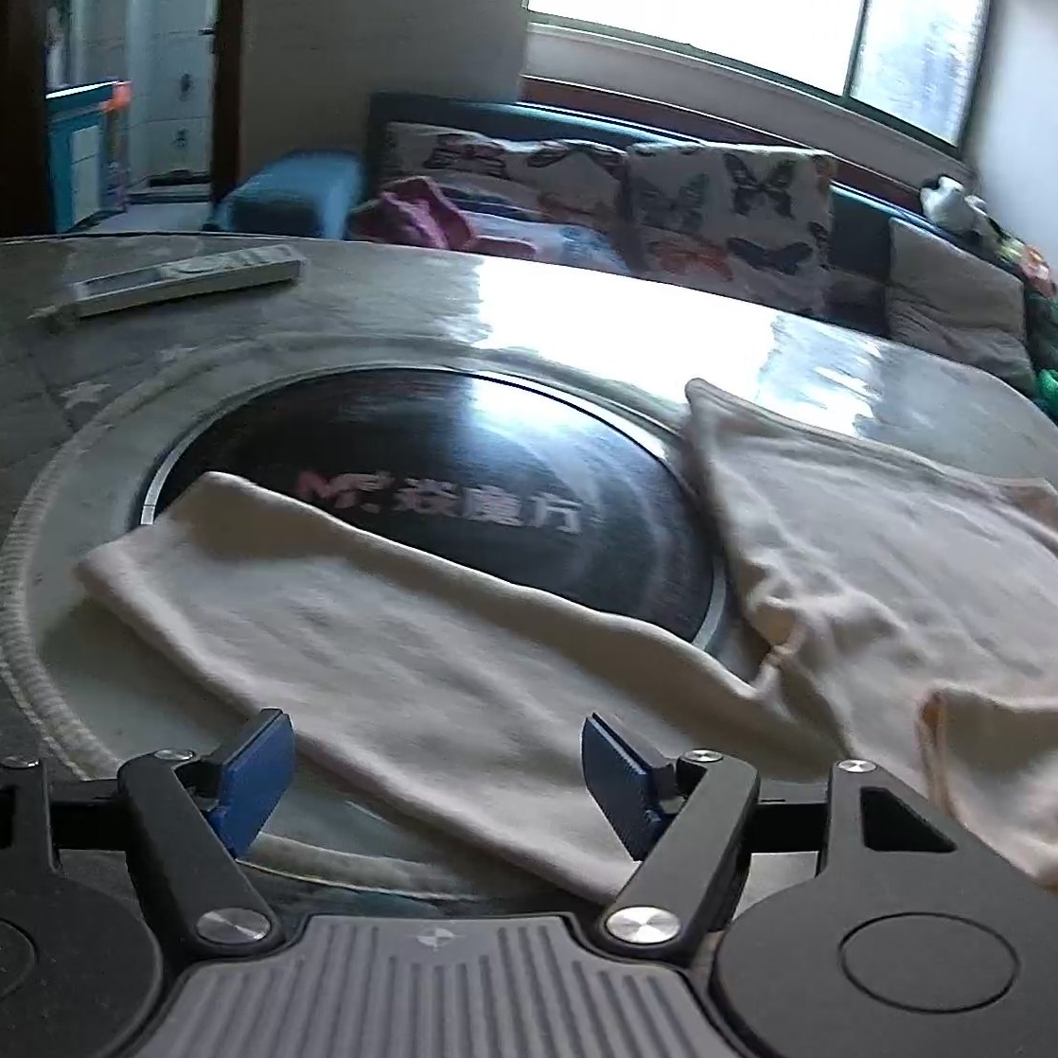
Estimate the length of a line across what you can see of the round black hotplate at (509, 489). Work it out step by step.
True size ~ 20.9 cm
Edge pixels: (221, 420), (705, 536)
Size in the image = sqrt((705 - 221)**2 + (536 - 420)**2) = 498 px
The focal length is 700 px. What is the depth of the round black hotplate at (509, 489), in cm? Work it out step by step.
Depth = focal length * true size / size in the image = 700 * 20.9 / 498 = 29.4 cm
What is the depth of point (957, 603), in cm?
24.1
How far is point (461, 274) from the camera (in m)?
0.464
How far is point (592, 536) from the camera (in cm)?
26.3
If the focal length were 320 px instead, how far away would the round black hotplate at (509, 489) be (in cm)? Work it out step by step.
Depth = focal length * true size / size in the image = 320 * 20.9 / 498 = 13.4 cm
